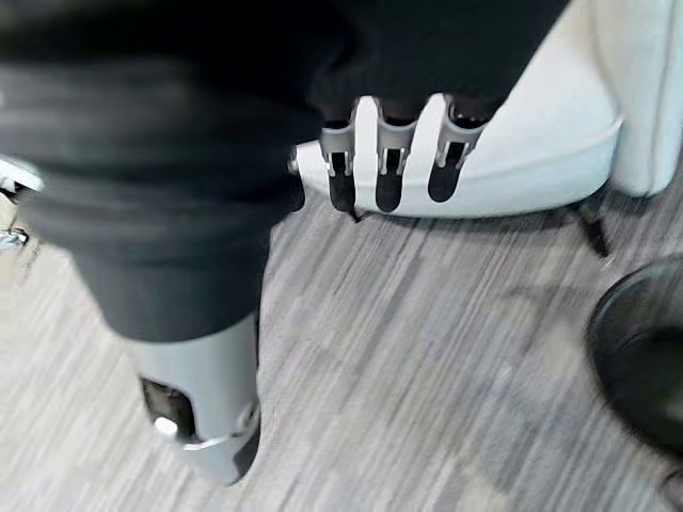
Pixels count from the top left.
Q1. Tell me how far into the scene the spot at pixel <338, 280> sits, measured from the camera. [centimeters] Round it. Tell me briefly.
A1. It's about 88 centimeters away.

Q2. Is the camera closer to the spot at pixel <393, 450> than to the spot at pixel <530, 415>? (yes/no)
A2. no

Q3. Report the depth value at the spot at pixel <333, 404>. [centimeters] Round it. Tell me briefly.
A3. That's 75 centimeters.

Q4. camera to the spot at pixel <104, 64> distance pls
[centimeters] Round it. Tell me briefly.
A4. 4 centimeters from the camera.

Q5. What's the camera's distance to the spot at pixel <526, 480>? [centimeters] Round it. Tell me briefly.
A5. About 52 centimeters.

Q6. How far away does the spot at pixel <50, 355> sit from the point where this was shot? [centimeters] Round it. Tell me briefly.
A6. Looks like 169 centimeters.

